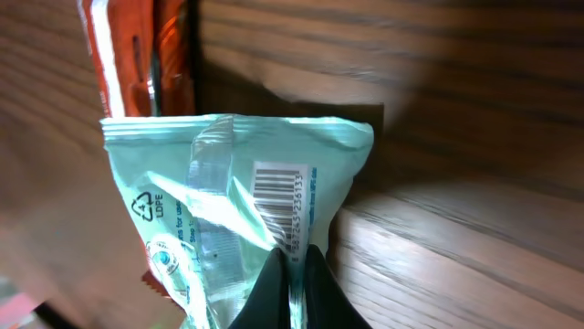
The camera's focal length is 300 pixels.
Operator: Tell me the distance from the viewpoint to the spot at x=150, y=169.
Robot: approx. 10 cm
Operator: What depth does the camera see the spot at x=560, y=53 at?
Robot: approx. 6 cm
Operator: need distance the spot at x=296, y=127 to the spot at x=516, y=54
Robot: approx. 6 cm
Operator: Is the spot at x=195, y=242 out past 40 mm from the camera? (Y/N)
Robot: Y
